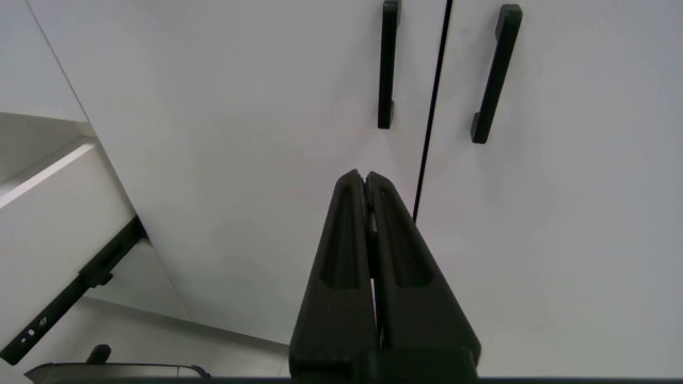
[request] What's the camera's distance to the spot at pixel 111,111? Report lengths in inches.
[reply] The spot at pixel 111,111 sits about 15 in away.
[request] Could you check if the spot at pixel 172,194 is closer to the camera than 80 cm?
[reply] yes
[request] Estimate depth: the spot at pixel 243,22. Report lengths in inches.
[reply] 11 in from the camera.
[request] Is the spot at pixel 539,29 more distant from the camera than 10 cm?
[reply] yes
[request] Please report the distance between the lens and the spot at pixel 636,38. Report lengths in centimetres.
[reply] Around 23 cm.
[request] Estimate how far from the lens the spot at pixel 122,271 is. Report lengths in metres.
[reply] 0.61 m.
